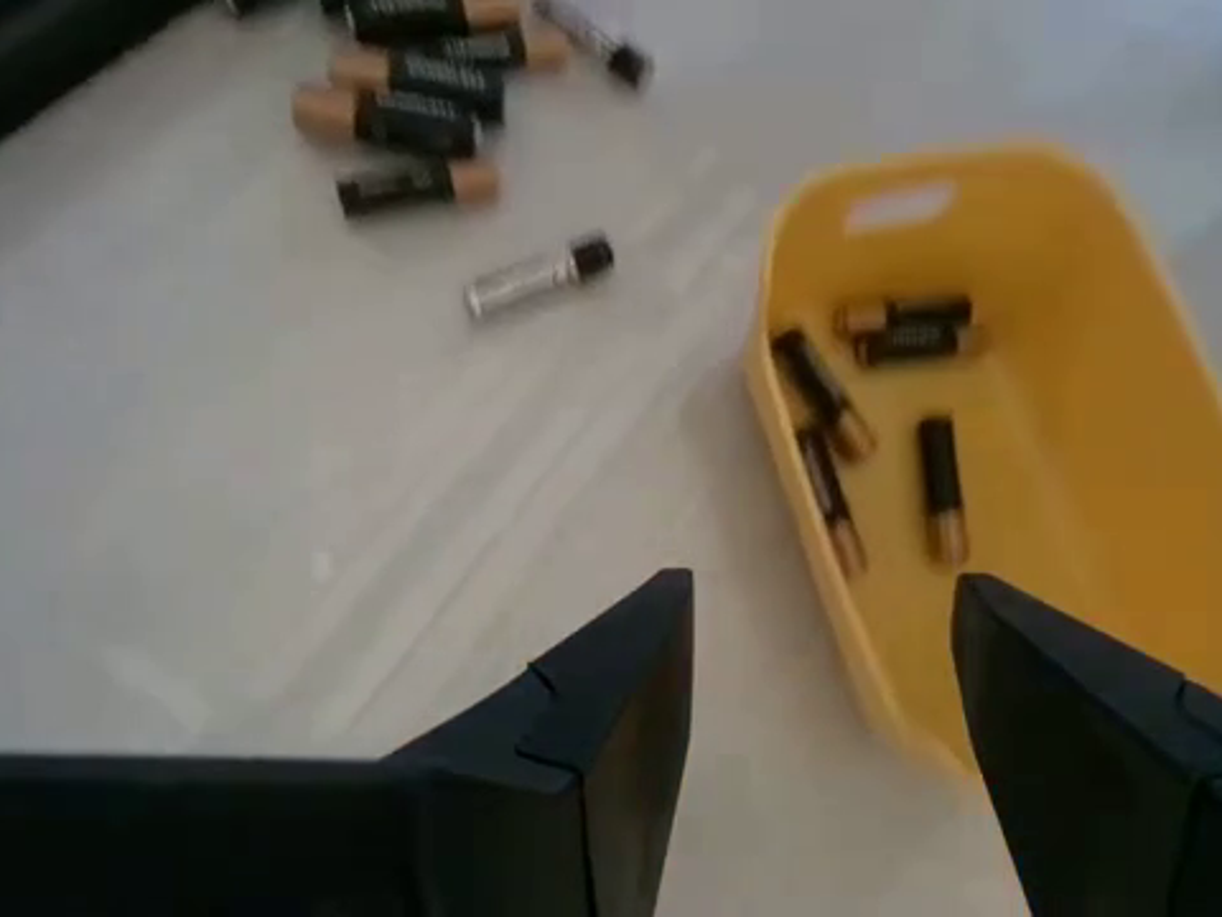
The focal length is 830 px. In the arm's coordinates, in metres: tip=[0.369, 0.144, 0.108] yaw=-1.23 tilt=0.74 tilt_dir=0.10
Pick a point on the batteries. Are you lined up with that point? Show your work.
Batteries: at (413, 103)
Going straight down, the gripper lands at: (673, 691)
Error right in the picture ≈ -0.081 m
Error up in the picture ≈ 0.155 m
Picture right, in the arm's axes = (cos(yaw), sin(yaw)) = (cos(-1.23), sin(-1.23)) = (0.334, -0.942)
Picture up, in the arm's axes = (-sin(yaw), cos(yaw)) = (0.942, 0.334)
Move = error right × picture right + error up × picture up = -0.081 × (0.334, -0.942) + 0.155 × (0.942, 0.334) = (0.119, 0.128) m
New position = tip + move = (0.369, 0.144) + (0.119, 0.128) = (0.488, 0.272) m
Length of the move = √(0.119² + 0.128²) = 0.175 m
Lined up (within 0.02 m)? 0.175 ≥ 0.02, so no
